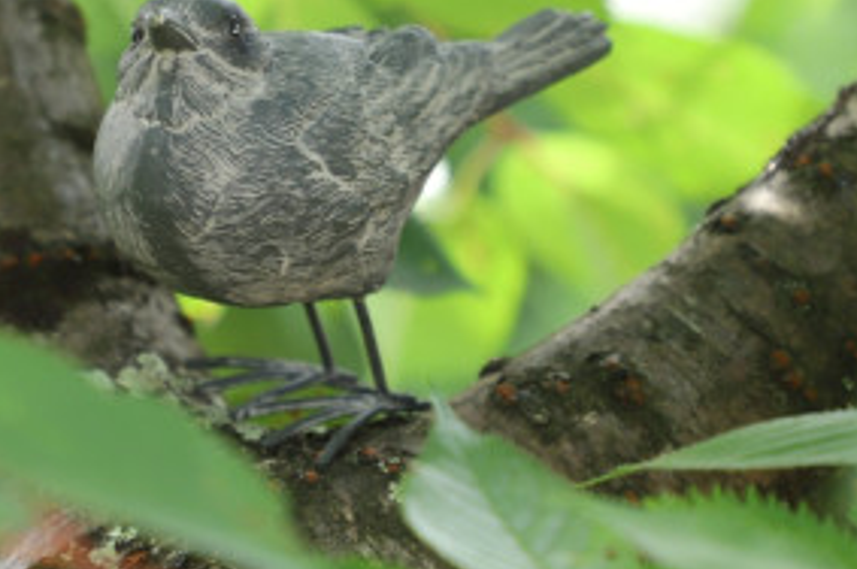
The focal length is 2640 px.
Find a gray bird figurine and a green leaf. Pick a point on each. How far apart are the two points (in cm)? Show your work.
Gray bird figurine: at (301, 161), depth ≈ 68.7 cm
Green leaf: at (86, 440), depth ≈ 40.9 cm
Offset across the image ≈ 4.3 cm
Depth offset = 68.7 - 40.9 = 27.8 cm
Total distance = √(offset across the image² + depth offset²) = √(4.3² + 27.8²) = 28.1 cm
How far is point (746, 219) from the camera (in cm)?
71.0
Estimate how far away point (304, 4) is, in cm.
87.0
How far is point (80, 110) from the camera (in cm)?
79.5
